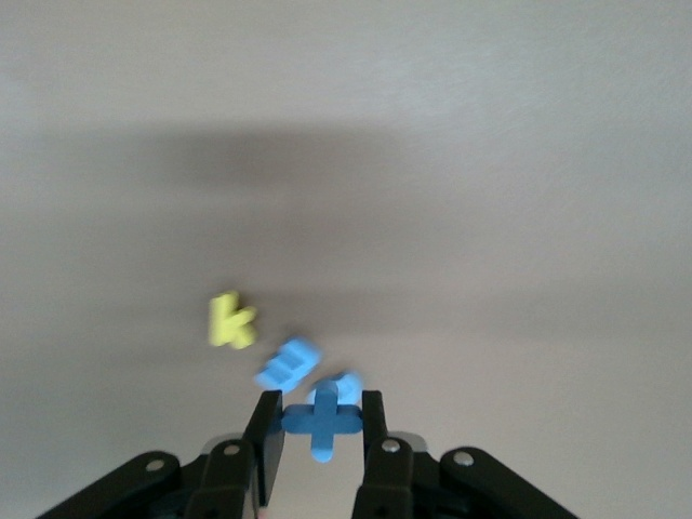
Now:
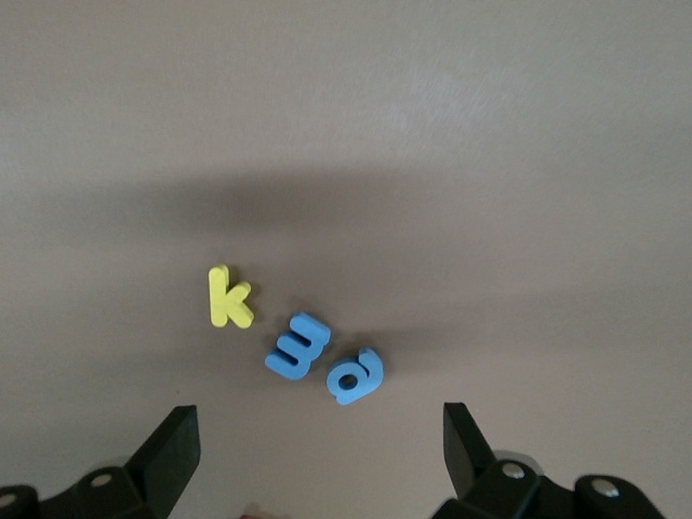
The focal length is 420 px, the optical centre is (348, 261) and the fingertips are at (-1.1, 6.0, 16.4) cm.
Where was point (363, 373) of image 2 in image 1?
[343, 391]
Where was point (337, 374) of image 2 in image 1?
[320, 391]
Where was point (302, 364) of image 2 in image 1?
[288, 382]
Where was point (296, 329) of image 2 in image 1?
[289, 351]
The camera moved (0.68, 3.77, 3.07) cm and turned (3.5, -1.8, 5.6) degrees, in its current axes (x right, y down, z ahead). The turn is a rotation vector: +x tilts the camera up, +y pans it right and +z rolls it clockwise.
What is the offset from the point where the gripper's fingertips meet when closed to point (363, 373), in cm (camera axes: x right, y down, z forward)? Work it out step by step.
In image 1: (343, 391)
Lens distortion: small
Without the rotation = (343, 391) rotated by (-3.5, 1.8, -5.6) degrees = (370, 419)
Shift in y = 419 − 373 = 46 px
Pixels from centre = 419 − 261 = 158 px
Depth = (focal length × move down − pixels from centre × move ahead) / shift = (420 × 3.77 − 158 × 3.07) / 46 = (1583.4 − 485.06) / 46 = 1098.34 / 46 = 23.9 cm
Right of the camera = (x − centre x) × depth / focal length = (363 − 348) × 23.9 / 420 = 0.9 cm
Down from the camera = (y − centre y) × depth / focal length = (373 − 261) × 23.9 / 420 = 6.4 cm
From the fingertips = (right, down, depth) − fingertips = (0.9, 6.4, 23.9) − (-1.1, 6.0, 16.4) = (2.0, 0.4, 7.5) cm
If I closed now, would that point be between the fingertips? no
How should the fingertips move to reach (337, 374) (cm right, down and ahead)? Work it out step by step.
In image 1: (320, 391)
Lens distortion: small
Without the rotation = (320, 391) rotated by (-3.5, 1.8, -5.6) degrees = (347, 421)
Shift in y = 421 − 374 = 47 px
Pixels from centre = 421 − 261 = 160 px
Depth = (focal length × move down − pixels from centre × move ahead) / shift = (420 × 3.77 − 160 × 3.07) / 47 = (1583.4 − 491.2) / 47 = 1092.2 / 47 = 23.2 cm
Right of the camera = (x − centre x) × depth / focal length = (337 − 348) × 23.2 / 420 = -0.6 cm
Down from the camera = (y − centre y) × depth / focal length = (374 − 261) × 23.2 / 420 = 6.2 cm
From the fingertips = (right, down, depth) − fingertips = (-0.6, 6.2, 23.2) − (-1.1, 6.0, 16.4) = (0.5, 0.2, 6.8) cm
If I closed now, would that point be between the fingertips? no
